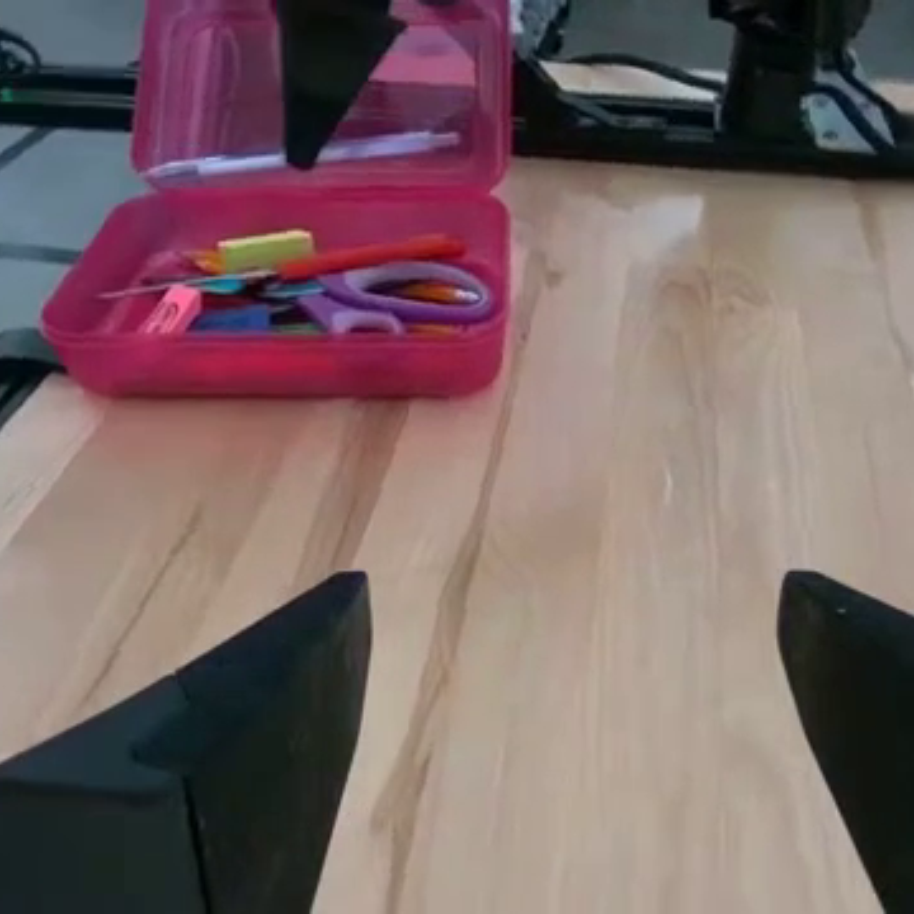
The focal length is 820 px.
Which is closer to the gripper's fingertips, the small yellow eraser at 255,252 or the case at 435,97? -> The small yellow eraser.
